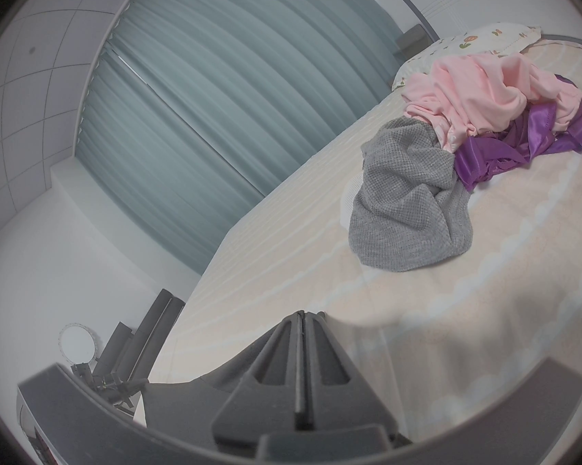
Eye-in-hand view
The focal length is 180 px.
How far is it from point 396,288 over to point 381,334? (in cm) The distance is about 4.9 cm.
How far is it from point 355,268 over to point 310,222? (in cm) The distance is about 20.2 cm.
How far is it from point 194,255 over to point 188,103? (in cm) The distance is about 180.0 cm.
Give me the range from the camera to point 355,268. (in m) About 0.219 m from the camera.
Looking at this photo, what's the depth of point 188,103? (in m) Its depth is about 1.133 m.
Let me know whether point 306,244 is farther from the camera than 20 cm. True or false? True
